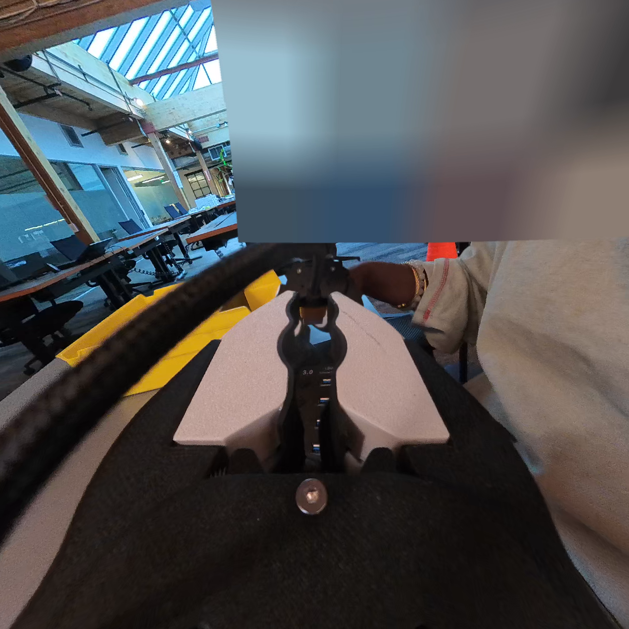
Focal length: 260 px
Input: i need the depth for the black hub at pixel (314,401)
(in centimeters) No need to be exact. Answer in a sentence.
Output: The estimated depth of the black hub at pixel (314,401) from the camera is 28cm.
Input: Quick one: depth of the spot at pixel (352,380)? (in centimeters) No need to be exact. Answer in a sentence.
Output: The spot at pixel (352,380) lies at roughly 8cm from the camera.
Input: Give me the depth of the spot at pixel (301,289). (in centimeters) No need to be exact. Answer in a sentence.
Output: In this image, the depth of the spot at pixel (301,289) is roughly 31cm.
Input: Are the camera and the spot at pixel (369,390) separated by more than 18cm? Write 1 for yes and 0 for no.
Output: 0
